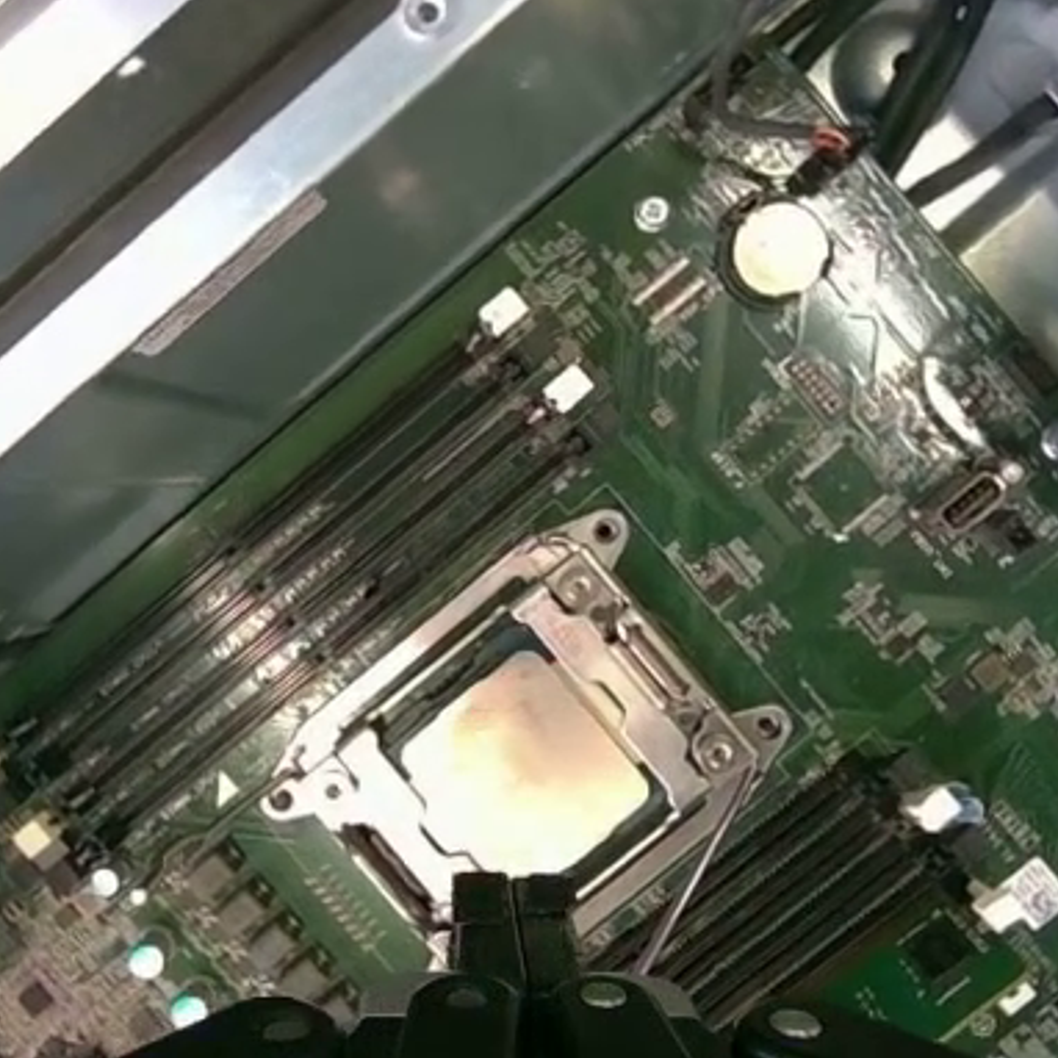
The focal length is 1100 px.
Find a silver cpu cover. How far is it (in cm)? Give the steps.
Location: (533, 735)
Edge pixels: (416, 630), (640, 893)
Size in the image = √((640 - 416)² + (893 - 630)²) = 345 px
Physical size ≈ 7.6 cm
Distance = focal length × physical size / size in the image = 1100 × 7.6 / 345 = 24.2 cm
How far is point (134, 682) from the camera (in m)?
0.24
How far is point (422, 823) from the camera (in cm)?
23.8
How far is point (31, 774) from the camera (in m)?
0.24
